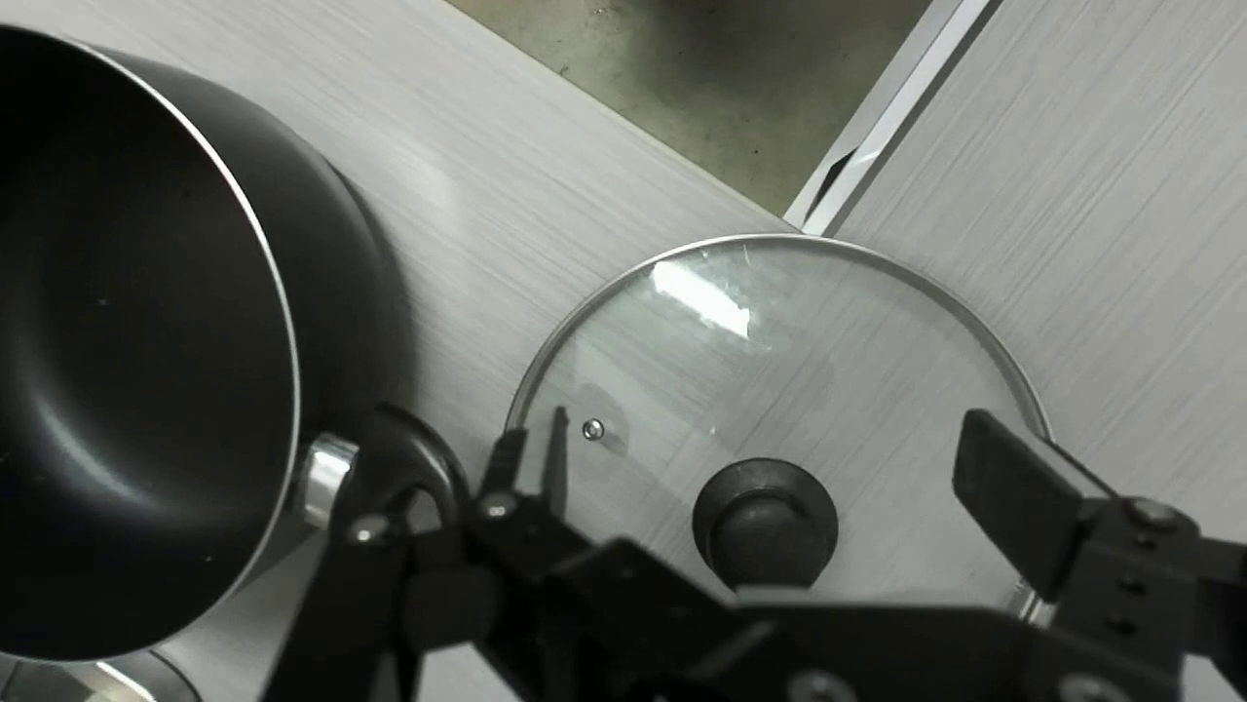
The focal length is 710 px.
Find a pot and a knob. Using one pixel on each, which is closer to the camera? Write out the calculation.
Pot: at (146, 323), depth ≈ 36.4 cm
Knob: at (770, 527), depth ≈ 27.4 cm
Comparison: 27.4 < 36.4
Answer: knob
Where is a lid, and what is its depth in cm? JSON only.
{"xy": [818, 352], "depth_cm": 31.3}
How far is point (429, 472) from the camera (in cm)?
23.7
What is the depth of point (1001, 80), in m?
0.284
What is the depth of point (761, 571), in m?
0.278
